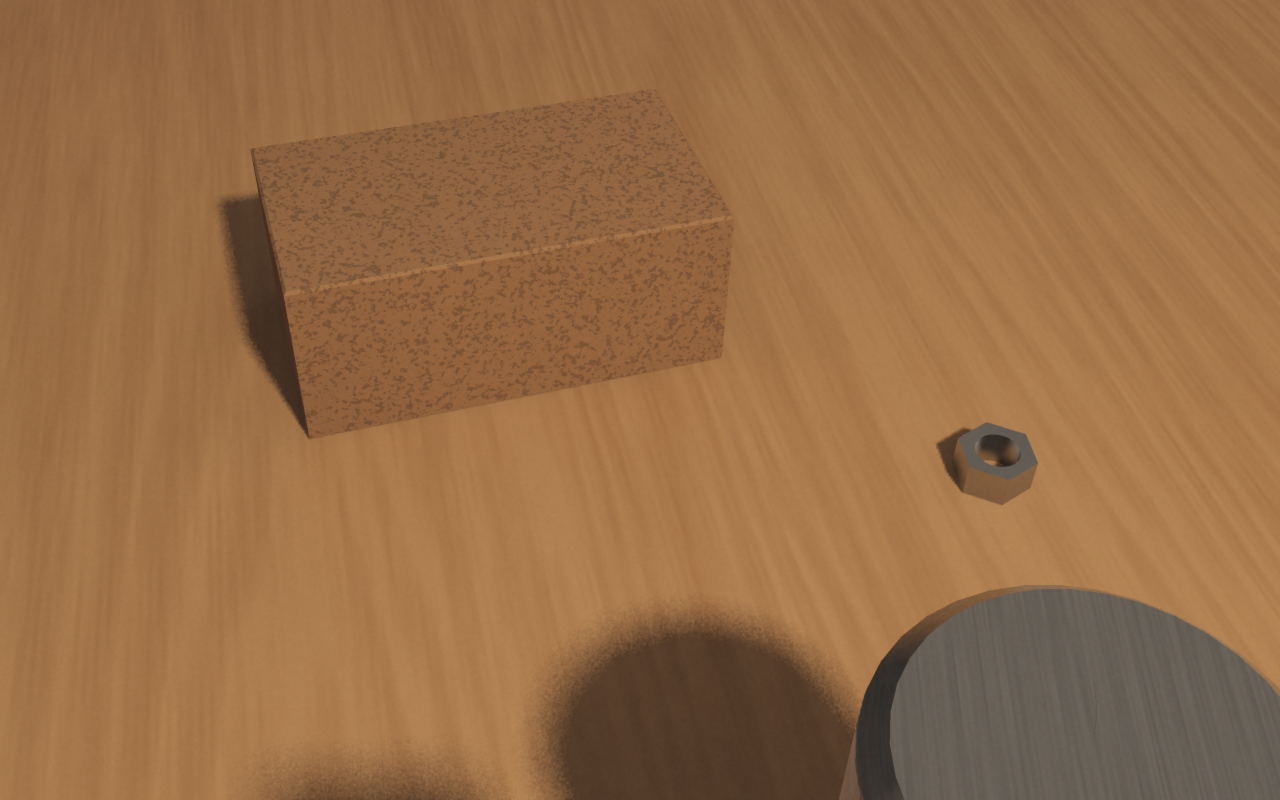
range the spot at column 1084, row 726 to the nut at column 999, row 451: 21 centimeters.
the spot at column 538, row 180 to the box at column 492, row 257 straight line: 4 centimeters.
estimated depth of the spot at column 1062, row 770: 19 centimeters.
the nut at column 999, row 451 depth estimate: 40 centimeters.
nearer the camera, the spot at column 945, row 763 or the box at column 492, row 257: The spot at column 945, row 763.
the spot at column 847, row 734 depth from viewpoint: 34 centimeters.
